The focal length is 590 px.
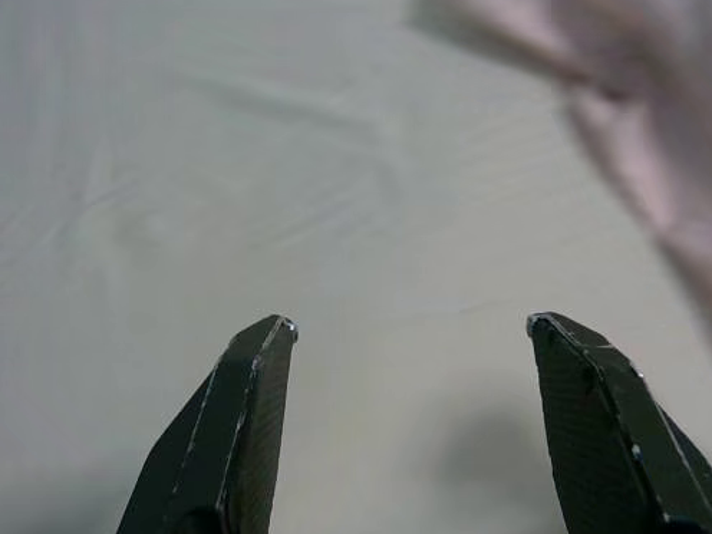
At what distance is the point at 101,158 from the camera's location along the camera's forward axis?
53.2cm

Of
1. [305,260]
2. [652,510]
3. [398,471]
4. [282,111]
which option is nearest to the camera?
[652,510]

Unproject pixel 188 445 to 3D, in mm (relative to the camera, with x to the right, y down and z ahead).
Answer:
(-21, 22, 74)

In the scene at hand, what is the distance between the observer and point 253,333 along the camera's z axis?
0.319ft

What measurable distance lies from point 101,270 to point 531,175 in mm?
344

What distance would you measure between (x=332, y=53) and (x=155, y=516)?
54.0cm

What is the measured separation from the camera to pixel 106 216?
0.50m

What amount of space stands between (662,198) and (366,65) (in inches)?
11.04

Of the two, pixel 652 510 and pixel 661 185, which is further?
pixel 661 185

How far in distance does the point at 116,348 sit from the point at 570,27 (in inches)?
16.54

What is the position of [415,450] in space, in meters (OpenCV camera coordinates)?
(0.037, 0.113, 0.361)

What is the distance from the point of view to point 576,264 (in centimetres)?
40.2

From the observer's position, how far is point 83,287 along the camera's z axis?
46.2cm

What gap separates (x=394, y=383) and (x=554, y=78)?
0.29 meters

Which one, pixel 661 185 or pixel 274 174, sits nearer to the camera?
pixel 661 185

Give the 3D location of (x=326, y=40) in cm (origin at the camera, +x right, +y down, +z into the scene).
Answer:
(-2.8, -21.7, 56.5)

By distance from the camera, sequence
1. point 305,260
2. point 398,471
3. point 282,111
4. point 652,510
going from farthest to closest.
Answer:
1. point 282,111
2. point 305,260
3. point 398,471
4. point 652,510

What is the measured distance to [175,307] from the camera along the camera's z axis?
0.44 m

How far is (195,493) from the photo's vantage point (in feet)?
0.22

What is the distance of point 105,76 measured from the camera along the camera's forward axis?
0.59 meters

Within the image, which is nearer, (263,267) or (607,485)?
(607,485)

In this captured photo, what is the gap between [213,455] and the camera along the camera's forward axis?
0.07 m

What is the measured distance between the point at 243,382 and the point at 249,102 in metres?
0.49
